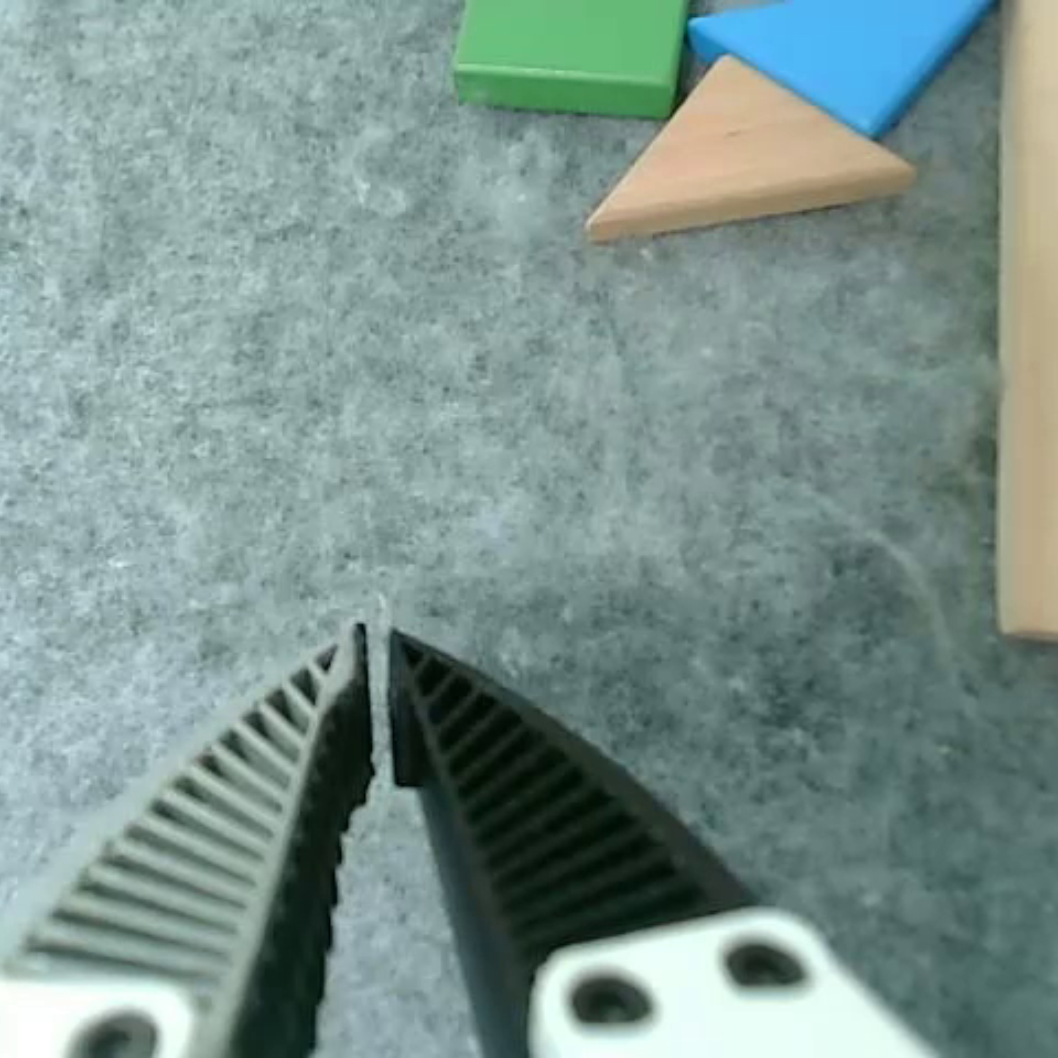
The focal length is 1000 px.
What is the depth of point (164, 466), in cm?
9.9
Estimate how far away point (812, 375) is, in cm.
9.3
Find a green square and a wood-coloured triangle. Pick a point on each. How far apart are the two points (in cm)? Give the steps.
Green square: pixel (574, 47), depth: about 9.6 cm
Wood-coloured triangle: pixel (739, 177), depth: about 9.4 cm
Difference in the image plane: about 2.0 cm
Depth difference = 9.6 - 9.4 = 0.2 cm
Distance = sqrt(difference in the image plane^2 + depth difference^2) = sqrt(2.0^2 + 0.2^2) = 2.0 cm
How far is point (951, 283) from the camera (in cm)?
9.3
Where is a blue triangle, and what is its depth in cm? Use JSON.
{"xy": [840, 56], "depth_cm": 9.4}
